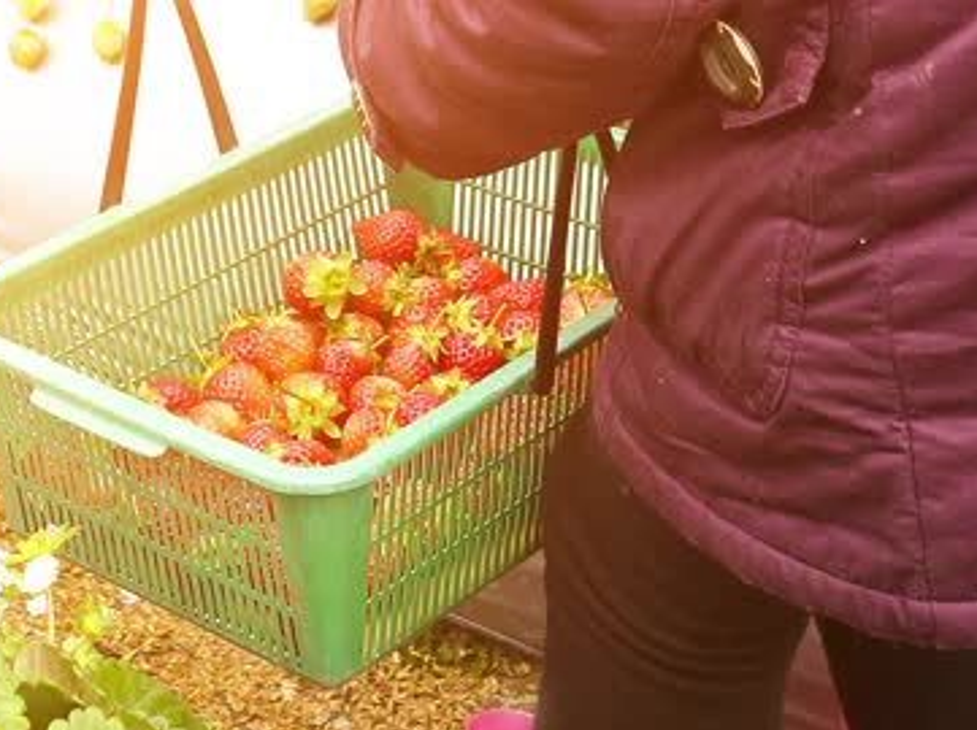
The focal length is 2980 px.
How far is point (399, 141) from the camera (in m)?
1.128
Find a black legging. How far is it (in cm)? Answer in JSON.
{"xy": [718, 707], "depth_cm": 119.7}
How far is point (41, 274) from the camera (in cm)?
139.7
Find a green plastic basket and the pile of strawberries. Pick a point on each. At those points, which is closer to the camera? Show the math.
Green plastic basket: pixel (220, 490), depth ≈ 128.6 cm
Pile of strawberries: pixel (366, 344), depth ≈ 152.3 cm
Comparison: 128.6 < 152.3
Closer to the camera: green plastic basket
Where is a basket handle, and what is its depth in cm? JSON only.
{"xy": [561, 255], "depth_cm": 121.3}
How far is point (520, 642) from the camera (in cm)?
181.6
